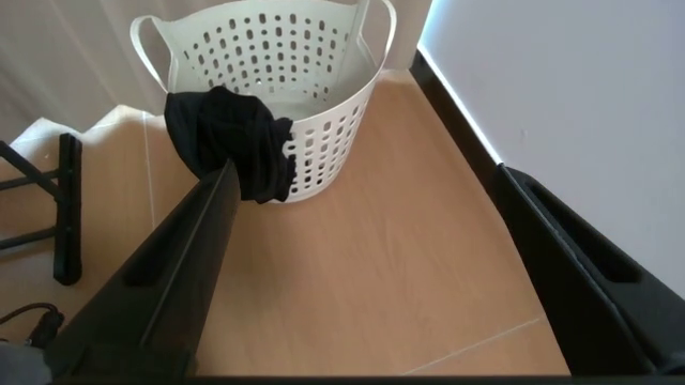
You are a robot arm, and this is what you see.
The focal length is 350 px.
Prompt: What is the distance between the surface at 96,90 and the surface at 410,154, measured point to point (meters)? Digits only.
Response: 0.847

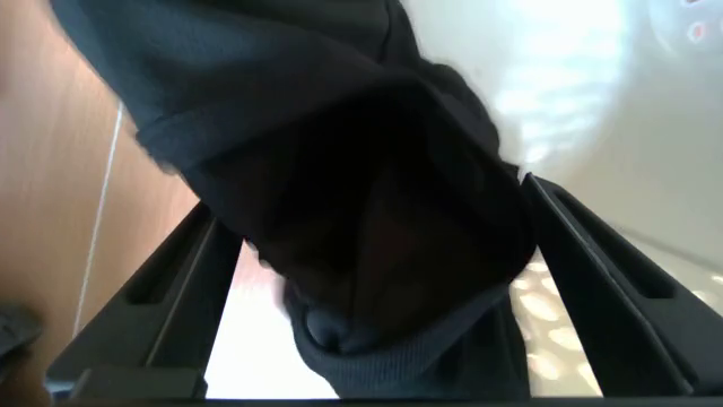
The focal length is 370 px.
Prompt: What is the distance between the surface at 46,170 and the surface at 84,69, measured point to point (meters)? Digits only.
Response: 0.134

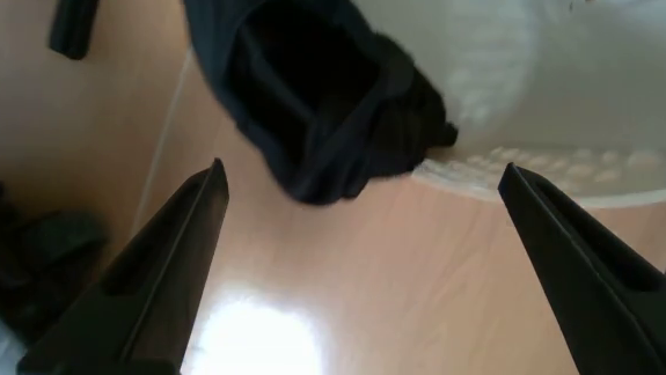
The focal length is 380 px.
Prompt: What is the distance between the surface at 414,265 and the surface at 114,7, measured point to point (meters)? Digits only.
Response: 0.622

